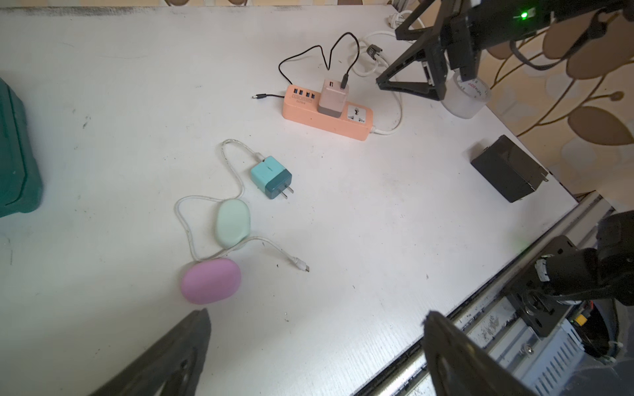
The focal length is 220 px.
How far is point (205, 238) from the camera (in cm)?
27.4
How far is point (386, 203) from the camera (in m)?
0.352
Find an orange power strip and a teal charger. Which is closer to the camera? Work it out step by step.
Orange power strip: pixel (353, 125), depth ≈ 37.9 cm
Teal charger: pixel (271, 176), depth ≈ 30.1 cm
Comparison: 30.1 < 37.9
Answer: teal charger
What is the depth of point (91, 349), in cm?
20.8
